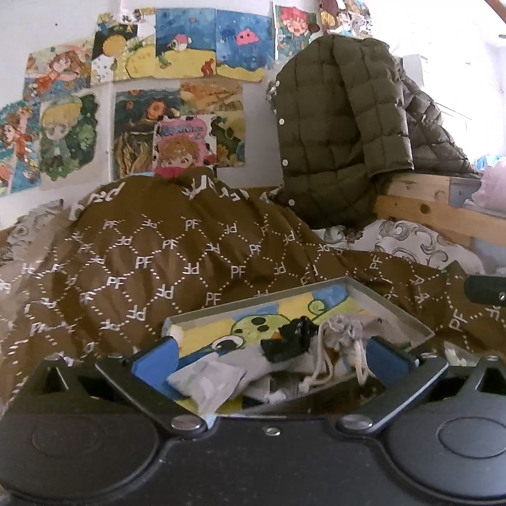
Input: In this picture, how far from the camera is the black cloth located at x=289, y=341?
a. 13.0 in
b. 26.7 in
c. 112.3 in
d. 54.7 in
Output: a
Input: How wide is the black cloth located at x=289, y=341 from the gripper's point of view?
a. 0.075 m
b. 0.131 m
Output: a
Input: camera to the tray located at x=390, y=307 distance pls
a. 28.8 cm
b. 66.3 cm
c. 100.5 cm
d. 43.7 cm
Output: d
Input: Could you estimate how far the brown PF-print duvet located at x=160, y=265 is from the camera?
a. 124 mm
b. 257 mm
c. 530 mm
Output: c
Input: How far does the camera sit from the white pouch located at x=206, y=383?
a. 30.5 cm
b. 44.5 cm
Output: a
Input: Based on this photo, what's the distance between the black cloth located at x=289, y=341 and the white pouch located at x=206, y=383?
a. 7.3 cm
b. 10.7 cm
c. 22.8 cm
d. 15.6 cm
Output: b
